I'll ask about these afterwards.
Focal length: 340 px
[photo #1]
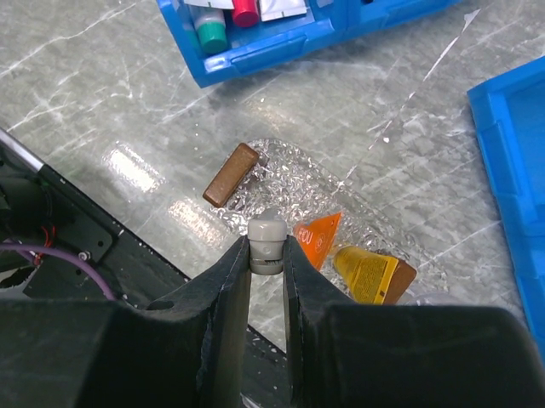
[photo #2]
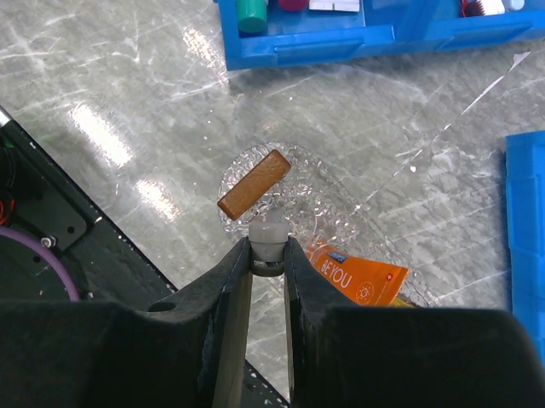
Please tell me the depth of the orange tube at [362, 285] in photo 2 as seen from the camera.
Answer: 19.6 cm
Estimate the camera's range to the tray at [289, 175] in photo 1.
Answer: 36.8 cm
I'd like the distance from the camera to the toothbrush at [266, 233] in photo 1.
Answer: 13.6 cm
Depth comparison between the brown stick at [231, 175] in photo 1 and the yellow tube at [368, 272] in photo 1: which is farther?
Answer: the brown stick
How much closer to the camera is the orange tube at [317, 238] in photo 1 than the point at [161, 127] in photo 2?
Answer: 8.1 cm
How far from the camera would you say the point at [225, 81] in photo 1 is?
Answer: 36.8 cm
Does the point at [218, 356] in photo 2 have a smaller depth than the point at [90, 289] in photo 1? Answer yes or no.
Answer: yes
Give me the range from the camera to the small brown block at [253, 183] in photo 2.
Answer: 24.2 cm
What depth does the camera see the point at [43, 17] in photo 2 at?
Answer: 29.5 cm
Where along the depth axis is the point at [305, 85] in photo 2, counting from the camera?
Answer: 32.3 cm
